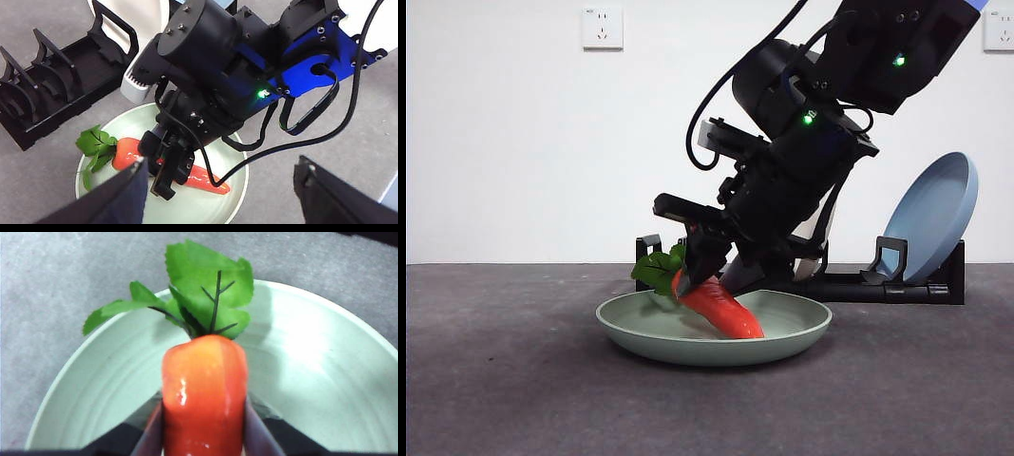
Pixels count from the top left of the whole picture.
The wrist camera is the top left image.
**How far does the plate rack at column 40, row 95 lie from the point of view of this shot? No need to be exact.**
Looking through the camera, the plate rack at column 40, row 95 is about 20 inches away.

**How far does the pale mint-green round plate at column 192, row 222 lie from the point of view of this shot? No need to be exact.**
Looking through the camera, the pale mint-green round plate at column 192, row 222 is about 16 inches away.

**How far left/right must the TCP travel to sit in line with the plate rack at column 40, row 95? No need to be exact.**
The left/right displacement of the plate rack at column 40, row 95 relative to the tool tip is 10 inches to the left.

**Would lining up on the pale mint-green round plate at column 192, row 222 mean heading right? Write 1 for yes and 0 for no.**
0

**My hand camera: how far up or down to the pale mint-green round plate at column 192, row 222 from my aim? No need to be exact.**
The up/down offset of the pale mint-green round plate at column 192, row 222 from the tool axis, in the gripper's frame, is 8 inches down.

